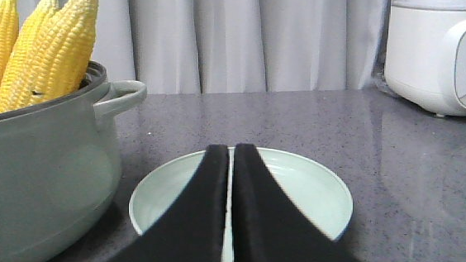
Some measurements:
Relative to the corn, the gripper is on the right.
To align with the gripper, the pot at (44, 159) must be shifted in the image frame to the right.
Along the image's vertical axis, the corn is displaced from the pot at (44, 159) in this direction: up.
